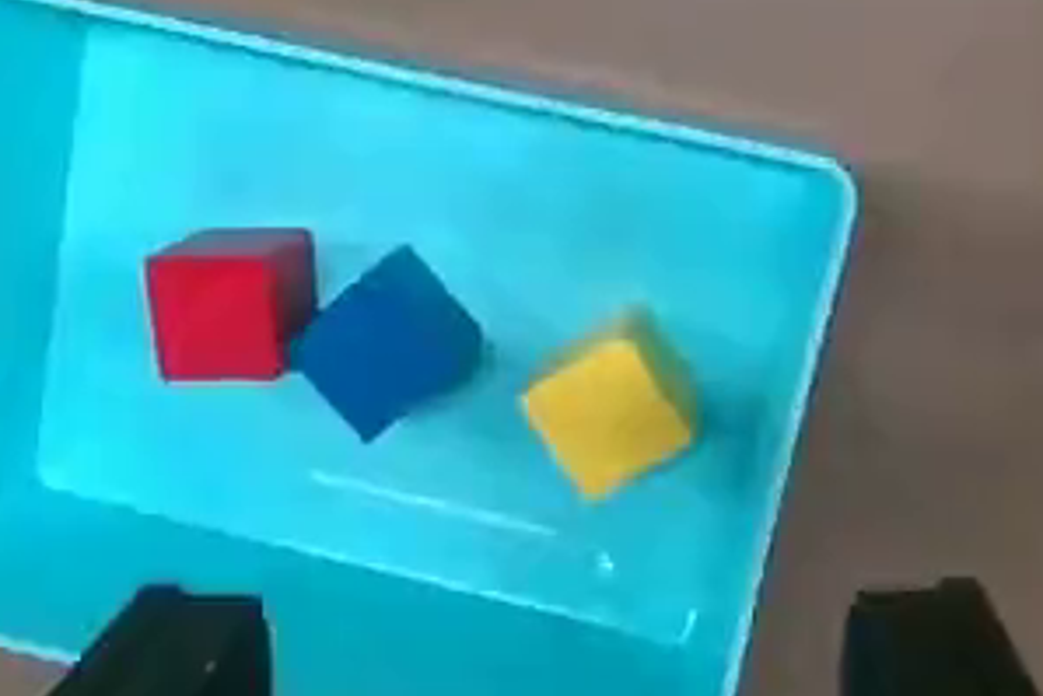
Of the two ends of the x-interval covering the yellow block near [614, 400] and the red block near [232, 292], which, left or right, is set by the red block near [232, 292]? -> Left.
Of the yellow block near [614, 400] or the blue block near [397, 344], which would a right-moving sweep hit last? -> The yellow block.
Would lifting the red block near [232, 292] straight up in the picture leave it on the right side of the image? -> No.
